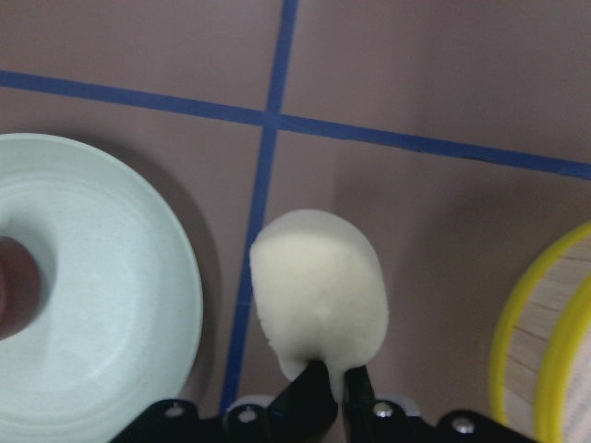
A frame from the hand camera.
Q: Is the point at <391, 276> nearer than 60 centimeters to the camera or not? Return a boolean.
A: True
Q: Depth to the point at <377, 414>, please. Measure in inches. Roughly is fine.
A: Roughly 4 inches.
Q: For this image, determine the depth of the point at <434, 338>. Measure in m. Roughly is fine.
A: Roughly 0.28 meters.
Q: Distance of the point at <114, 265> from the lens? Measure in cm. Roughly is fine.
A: Roughly 26 centimeters.
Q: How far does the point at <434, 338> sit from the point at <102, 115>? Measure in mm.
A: Roughly 254 millimeters.
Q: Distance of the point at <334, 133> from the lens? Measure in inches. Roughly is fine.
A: Roughly 11 inches.
